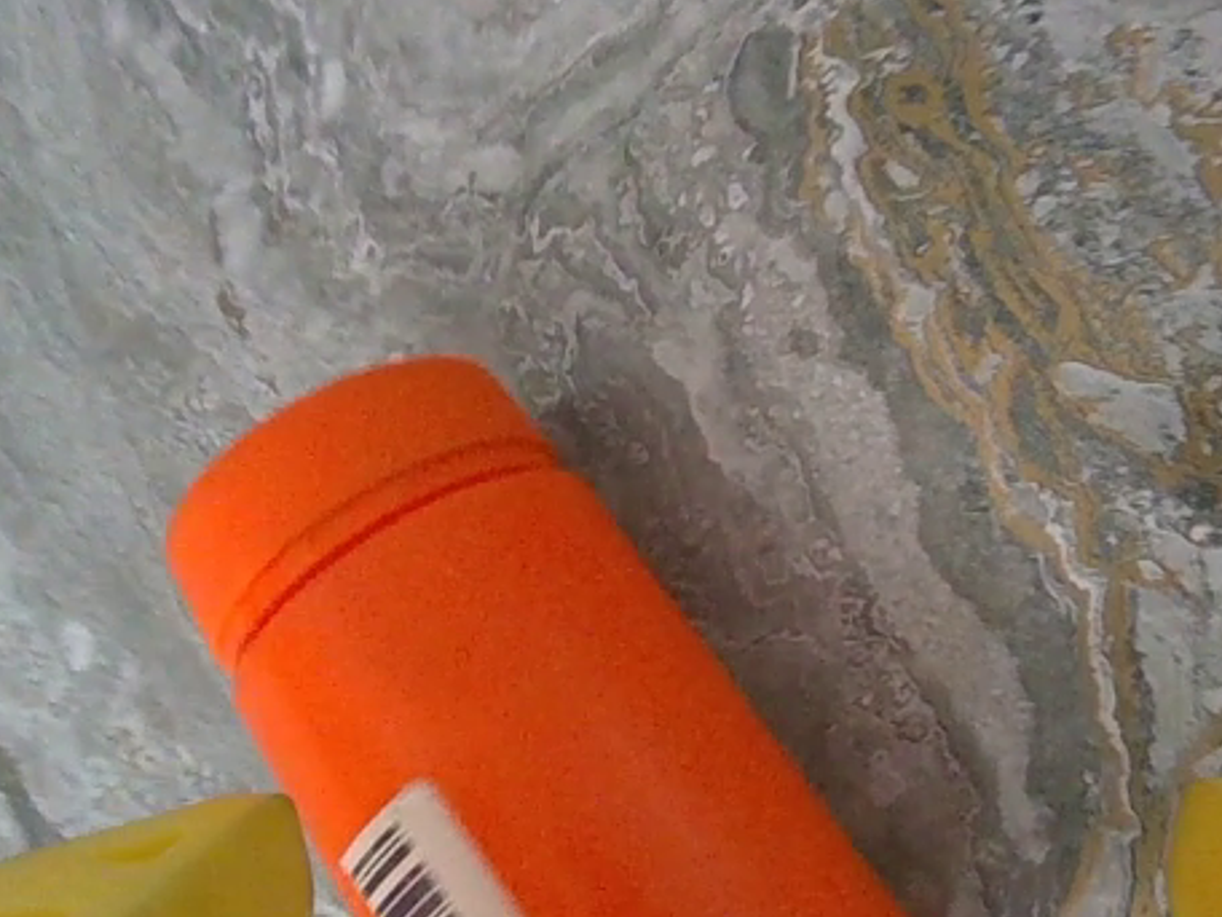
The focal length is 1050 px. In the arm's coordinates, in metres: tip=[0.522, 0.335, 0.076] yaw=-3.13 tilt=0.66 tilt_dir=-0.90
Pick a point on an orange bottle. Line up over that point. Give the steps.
Orange bottle: pixel (601, 883)
Where the gripper would land: (903, 726)
Gap right in the picture: about -0.017 m
Gap up in the picture: about -0.008 m
Picture right, in the arm's axes = (cos(yaw), sin(yaw)) = (cos(-3.13), sin(-3.13)) = (-1.000, -0.012)
Picture up, in the arm's axes = (-sin(yaw), cos(yaw)) = (0.012, -1.000)
Move = gap right * picture right + gap up * picture up = -0.017 * (-1.000, -0.012) + (-0.008) * (0.012, -1.000) = (0.017, 0.008) m
New position = tip + move = (0.522, 0.335) + (0.017, 0.008) = (0.539, 0.343) m
Length of the move = sqrt(0.017^2 + 0.008^2) = 0.019 m
Lined up before the move (within 0.02 m)? 0.019 < 0.02, so yes
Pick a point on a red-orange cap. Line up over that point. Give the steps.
Red-orange cap: pixel (405, 433)
Where the gripper would land: (903, 726)
Gap right in the picture: about -0.047 m
Gap up in the picture: about 0.039 m
Picture right, in the arm's axes = (cos(yaw), sin(yaw)) = (cos(-3.13), sin(-3.13)) = (-1.000, -0.012)
Picture up, in the arm's axes = (-sin(yaw), cos(yaw)) = (0.012, -1.000)
Move = gap right * picture right + gap up * picture up = -0.047 * (-1.000, -0.012) + 0.039 * (0.012, -1.000) = (0.047, -0.038) m
New position = tip + move = (0.522, 0.335) + (0.047, -0.038) = (0.569, 0.297) m
Length of the move = sqrt(0.047^2 + (-0.038)^2) = 0.060 m
Lined up before the move (within 0.02 m)? 0.060 >= 0.02, so no
